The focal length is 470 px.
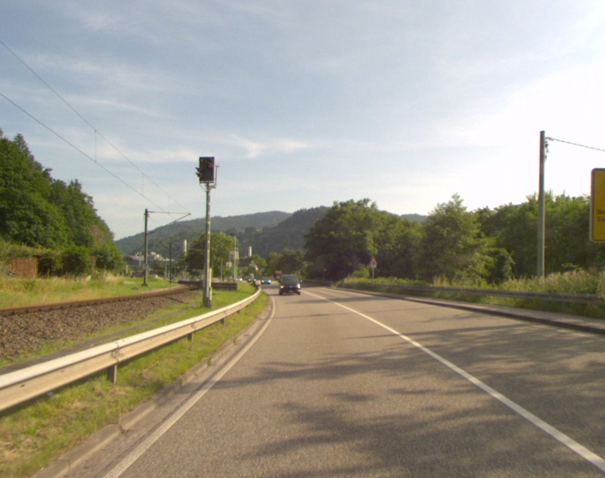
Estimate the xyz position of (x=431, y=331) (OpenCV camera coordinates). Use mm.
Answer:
(3637, 2561, 12620)

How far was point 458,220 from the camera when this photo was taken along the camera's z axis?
33.1 m

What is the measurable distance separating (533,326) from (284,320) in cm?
991

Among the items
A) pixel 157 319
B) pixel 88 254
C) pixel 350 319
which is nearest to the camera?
pixel 157 319

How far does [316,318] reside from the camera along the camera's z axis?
1924 cm

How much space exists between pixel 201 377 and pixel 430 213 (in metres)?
29.6

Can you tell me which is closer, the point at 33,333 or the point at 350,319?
the point at 33,333

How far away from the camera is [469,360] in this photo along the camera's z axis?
27.0 ft

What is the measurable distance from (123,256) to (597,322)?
55.3 metres

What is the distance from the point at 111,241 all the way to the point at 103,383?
57.3 meters

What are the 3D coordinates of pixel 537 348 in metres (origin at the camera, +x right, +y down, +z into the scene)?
(4.73, 2.19, 8.90)

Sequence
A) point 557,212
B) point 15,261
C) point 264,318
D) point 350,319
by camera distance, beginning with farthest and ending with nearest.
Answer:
1. point 557,212
2. point 15,261
3. point 264,318
4. point 350,319

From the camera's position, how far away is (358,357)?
9299mm

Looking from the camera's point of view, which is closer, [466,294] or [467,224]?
[466,294]

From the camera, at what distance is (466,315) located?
1629 cm

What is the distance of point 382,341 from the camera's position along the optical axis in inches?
440

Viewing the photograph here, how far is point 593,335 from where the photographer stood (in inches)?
399

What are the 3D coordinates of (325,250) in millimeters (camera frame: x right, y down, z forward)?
(3991, 2103, 75443)

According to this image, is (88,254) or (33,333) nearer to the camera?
(33,333)

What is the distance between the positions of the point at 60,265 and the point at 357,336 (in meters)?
43.1

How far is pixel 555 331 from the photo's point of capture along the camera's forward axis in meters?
11.1

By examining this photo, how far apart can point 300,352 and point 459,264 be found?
85.3ft

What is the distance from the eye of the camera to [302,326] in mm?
16322
